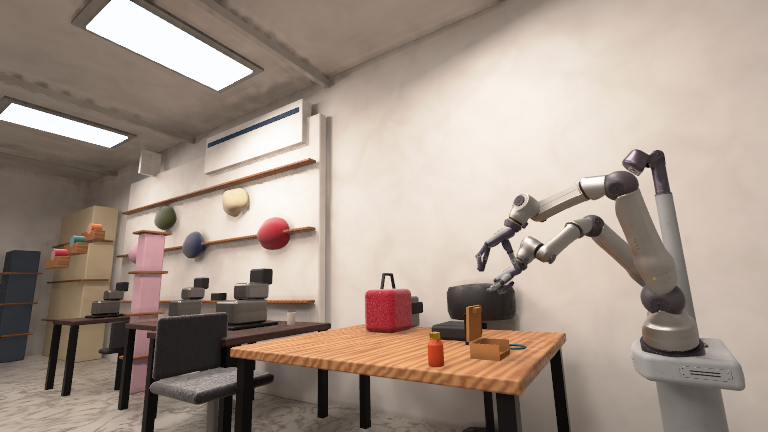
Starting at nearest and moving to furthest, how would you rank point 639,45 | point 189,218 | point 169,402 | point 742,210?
point 742,210 → point 639,45 → point 169,402 → point 189,218

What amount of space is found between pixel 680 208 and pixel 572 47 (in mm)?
1316

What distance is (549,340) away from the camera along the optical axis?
6.083ft

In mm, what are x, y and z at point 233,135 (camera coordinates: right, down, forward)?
(-1874, -1002, 4435)

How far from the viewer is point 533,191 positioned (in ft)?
8.410

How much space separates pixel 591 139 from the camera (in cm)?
240.9

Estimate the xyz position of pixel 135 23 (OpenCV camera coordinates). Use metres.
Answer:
(-2.067, -1.601, 2.962)

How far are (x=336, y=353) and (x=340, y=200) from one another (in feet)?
6.768

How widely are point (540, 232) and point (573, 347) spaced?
76.8 centimetres

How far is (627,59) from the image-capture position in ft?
7.750

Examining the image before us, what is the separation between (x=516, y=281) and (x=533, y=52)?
68.16 inches

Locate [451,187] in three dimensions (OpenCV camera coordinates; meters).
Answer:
(0.553, -0.233, 2.917)

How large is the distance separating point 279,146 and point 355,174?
1.036 m

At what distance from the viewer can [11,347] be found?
18.961 ft

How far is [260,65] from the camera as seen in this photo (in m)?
3.663

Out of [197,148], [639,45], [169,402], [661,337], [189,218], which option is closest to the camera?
[661,337]

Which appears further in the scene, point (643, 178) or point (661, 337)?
point (643, 178)

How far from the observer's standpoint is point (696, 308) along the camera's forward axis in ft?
6.551

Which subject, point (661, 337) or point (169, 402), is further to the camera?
point (169, 402)

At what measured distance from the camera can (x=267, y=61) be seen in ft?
11.815

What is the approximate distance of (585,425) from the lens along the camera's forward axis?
7.201 ft

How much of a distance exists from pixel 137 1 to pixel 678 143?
394.9 centimetres

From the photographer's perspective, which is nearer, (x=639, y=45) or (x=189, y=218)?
(x=639, y=45)
